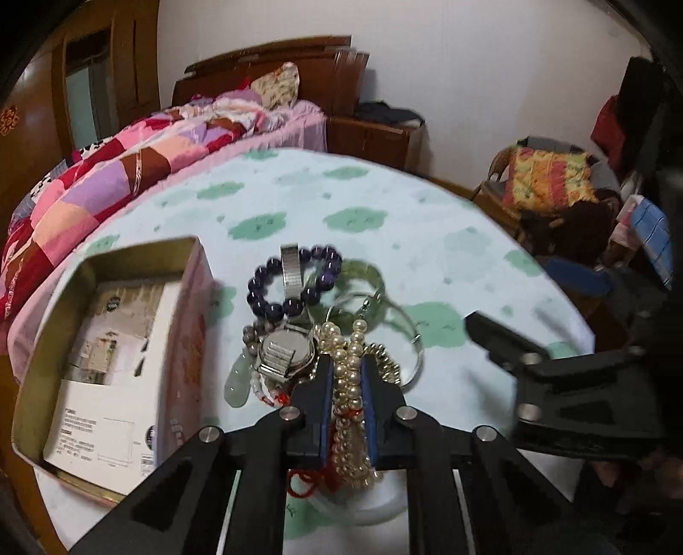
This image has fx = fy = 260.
**Estimate the distance between the camera and the pearls located at x=349, y=384.
[a] 113 millimeters
[b] 58 millimeters
[c] 30 millimeters**
[a]

**Next: the spot at pixel x=466, y=271 or the spot at pixel x=397, y=509, which is closer to the camera?
[a] the spot at pixel x=397, y=509
[b] the spot at pixel x=466, y=271**
[a]

**Tell which is farther away: the tin located at x=141, y=251 or the spot at pixel x=394, y=169.
[a] the spot at pixel x=394, y=169
[b] the tin located at x=141, y=251**
[a]

**What's the z-distance of the spot at pixel x=498, y=278 from the camera?
[a] 61 millimeters
[b] 116 millimeters
[c] 223 millimeters**
[c]

**Which is closer: the spot at pixel x=497, y=299, the spot at pixel x=171, y=200?
[a] the spot at pixel x=171, y=200
[b] the spot at pixel x=497, y=299**
[b]

**370 millimeters — is the spot at pixel x=439, y=350 closer than that to the camera?
[a] No
[b] Yes**
[b]

